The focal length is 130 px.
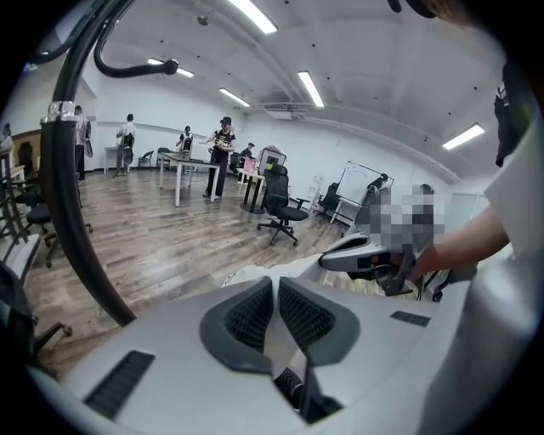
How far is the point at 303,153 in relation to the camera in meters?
3.917

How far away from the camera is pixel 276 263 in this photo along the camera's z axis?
137.6 cm

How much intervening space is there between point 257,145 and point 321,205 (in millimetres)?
3446

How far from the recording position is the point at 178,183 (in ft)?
5.388

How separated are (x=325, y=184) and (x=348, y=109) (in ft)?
7.195

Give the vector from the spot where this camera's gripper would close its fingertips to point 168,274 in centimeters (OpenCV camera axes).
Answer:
(-83.7, 40.4, 70.2)

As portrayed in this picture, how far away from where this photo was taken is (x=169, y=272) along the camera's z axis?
0.835 meters

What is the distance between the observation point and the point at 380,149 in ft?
9.068

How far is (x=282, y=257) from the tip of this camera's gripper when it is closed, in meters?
1.462

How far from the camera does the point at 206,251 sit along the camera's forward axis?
1208 millimetres

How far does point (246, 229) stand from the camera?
1.844m

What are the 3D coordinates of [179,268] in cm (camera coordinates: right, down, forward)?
(-78.7, 42.8, 91.3)

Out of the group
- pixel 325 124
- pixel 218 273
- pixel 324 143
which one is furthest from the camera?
pixel 324 143

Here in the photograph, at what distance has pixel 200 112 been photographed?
3.398 metres

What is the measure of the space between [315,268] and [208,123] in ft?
18.679

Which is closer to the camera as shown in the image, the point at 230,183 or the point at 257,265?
the point at 257,265

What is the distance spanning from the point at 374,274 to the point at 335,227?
3.426 meters

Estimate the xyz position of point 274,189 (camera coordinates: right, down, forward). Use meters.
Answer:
(0.042, -0.423, 1.897)

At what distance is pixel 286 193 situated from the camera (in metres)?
2.063

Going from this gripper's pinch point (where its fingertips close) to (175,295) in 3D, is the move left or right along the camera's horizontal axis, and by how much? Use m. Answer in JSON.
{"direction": "left", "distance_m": 0.696}

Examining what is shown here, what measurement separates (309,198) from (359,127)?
2502mm

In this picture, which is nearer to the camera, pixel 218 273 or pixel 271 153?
pixel 218 273

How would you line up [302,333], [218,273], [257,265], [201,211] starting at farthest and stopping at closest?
[201,211]
[257,265]
[218,273]
[302,333]

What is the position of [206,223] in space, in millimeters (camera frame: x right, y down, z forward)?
(-909, 71, 1674)

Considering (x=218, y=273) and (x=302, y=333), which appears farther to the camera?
(x=218, y=273)

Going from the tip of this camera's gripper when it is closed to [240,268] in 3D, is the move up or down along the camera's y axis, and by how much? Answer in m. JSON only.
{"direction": "down", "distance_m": 0.435}

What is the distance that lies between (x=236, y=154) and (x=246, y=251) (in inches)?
197.17
